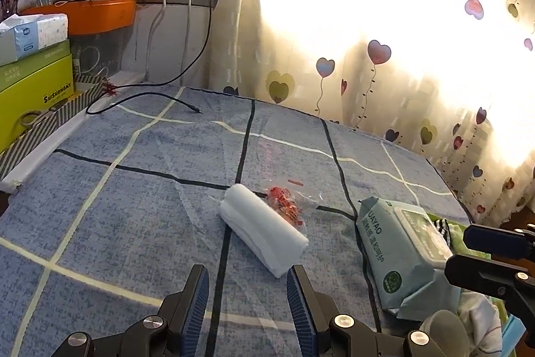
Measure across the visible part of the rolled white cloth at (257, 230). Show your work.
Real span ~ 4.4 cm
Opposite edges: (245, 243), (276, 212)
Apparent span = sqrt((276 - 245)**2 + (243 - 212)**2) = 44 px
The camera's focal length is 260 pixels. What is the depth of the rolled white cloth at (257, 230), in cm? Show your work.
Depth = focal length * real span / apparent span = 260 * 4.4 / 44 = 26.0 cm
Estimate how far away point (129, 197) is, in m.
0.272
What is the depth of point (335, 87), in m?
0.538
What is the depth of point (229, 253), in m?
0.252
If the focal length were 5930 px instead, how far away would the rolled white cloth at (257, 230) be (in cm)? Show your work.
Depth = focal length * real span / apparent span = 5930 * 4.4 / 44 = 593.0 cm
